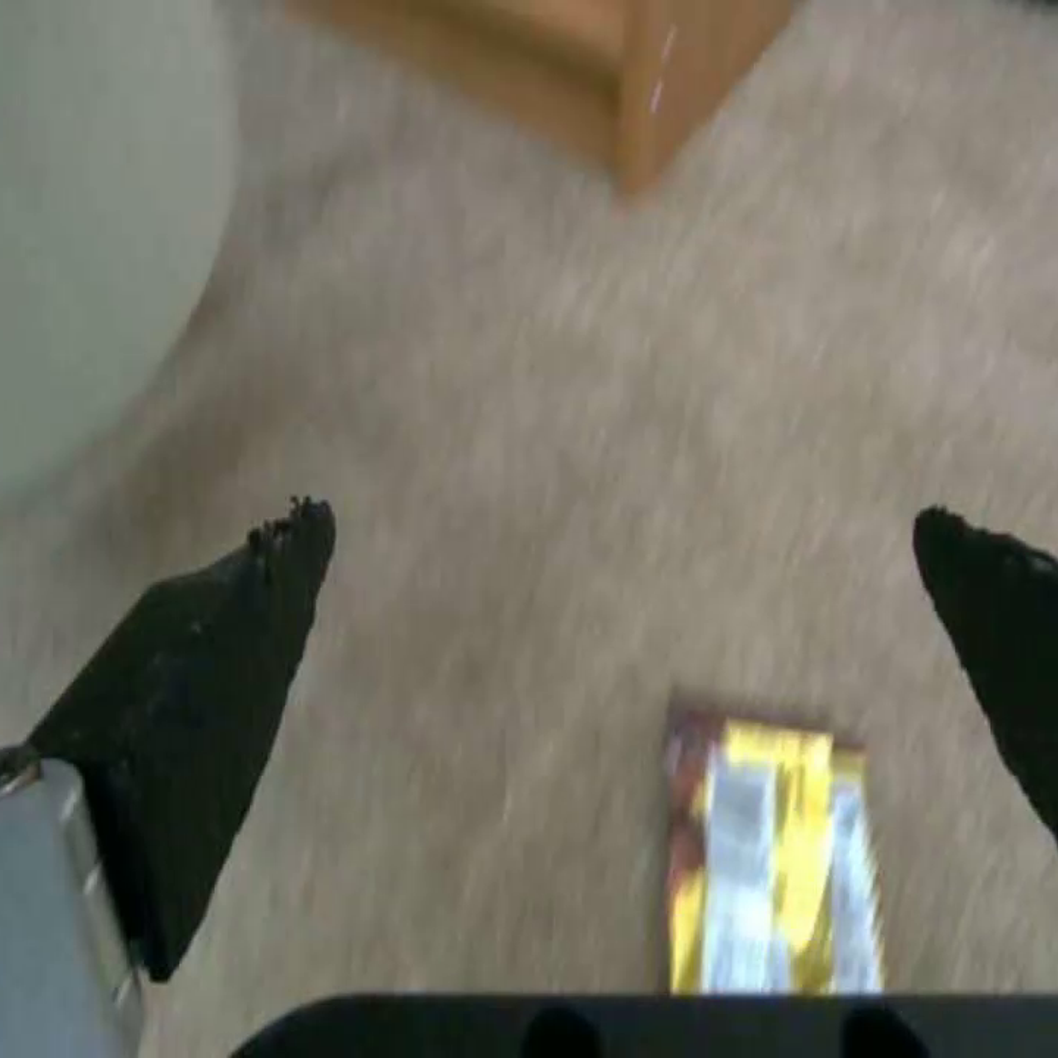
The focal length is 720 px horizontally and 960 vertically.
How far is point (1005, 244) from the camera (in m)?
0.45
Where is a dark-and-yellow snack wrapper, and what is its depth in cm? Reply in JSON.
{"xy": [770, 886], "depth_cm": 24.8}
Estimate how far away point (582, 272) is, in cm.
42.5
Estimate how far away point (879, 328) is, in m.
0.41
